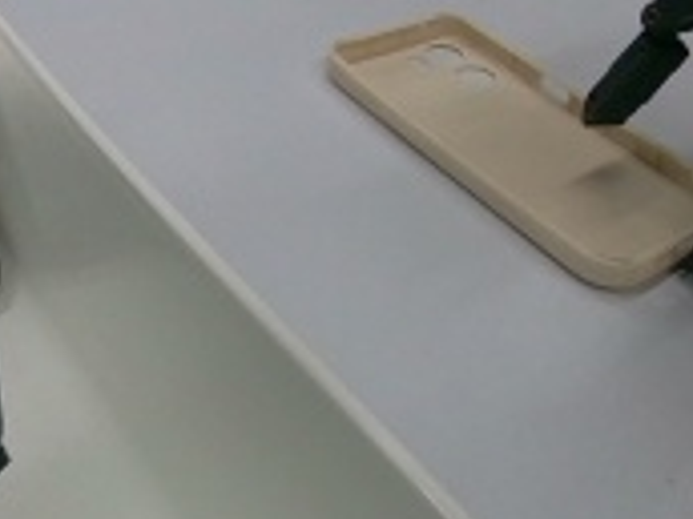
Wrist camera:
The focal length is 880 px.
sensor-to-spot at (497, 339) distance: 27.7 cm.
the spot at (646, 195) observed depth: 34.6 cm.
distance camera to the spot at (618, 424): 25.7 cm.
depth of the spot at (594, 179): 34.9 cm.
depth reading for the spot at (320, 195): 32.2 cm.
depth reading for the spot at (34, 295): 25.5 cm.
